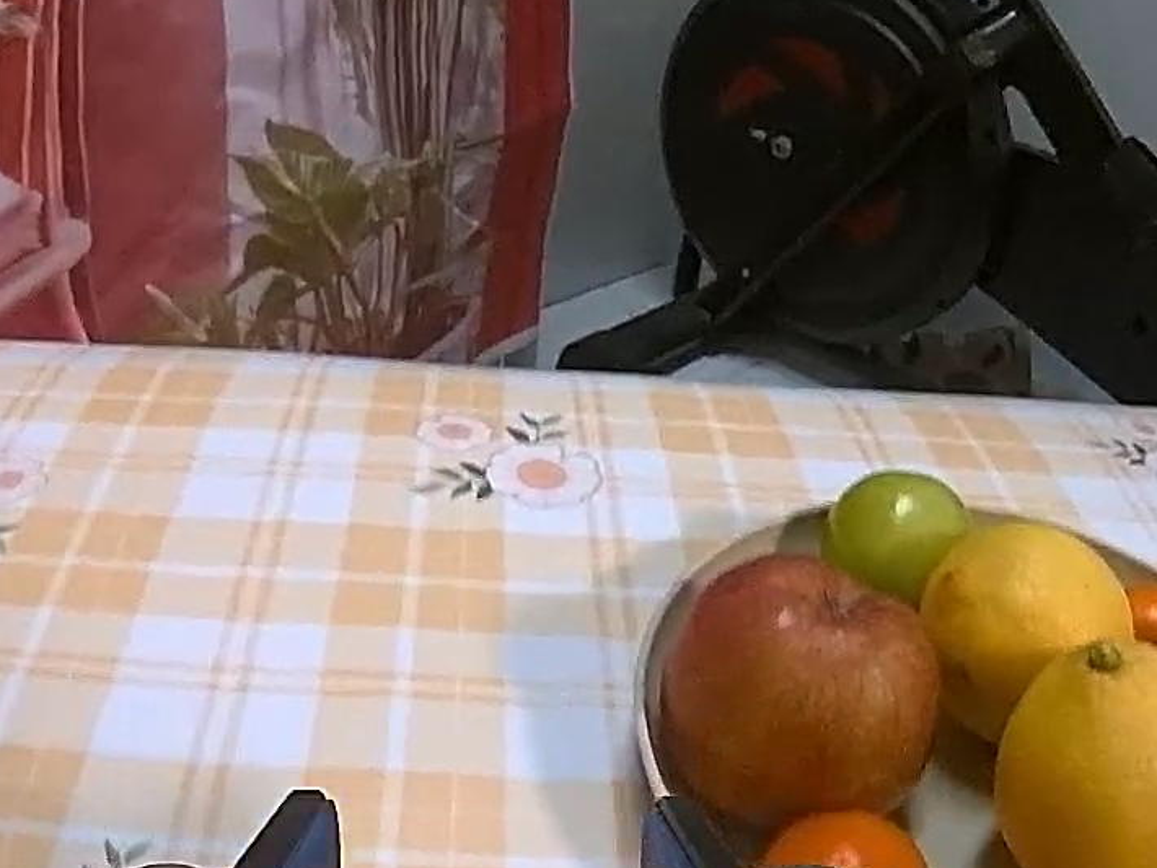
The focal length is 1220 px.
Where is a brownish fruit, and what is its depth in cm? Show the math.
Location: (802, 684)
Opposite edges: (674, 641), (924, 761)
Size in the image = √((924 - 674)² + (761 - 641)²) = 277 px
True size ≈ 6.2 cm
Depth = focal length · true size / size in the image = 1220 · 6.2 / 277 = 27.3 cm
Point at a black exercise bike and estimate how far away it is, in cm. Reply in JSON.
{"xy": [848, 170], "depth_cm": 129.5}
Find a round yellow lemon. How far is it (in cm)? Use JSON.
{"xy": [1120, 751], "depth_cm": 22.3}
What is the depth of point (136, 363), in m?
0.47
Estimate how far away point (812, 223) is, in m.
1.37
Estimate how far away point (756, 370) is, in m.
1.51
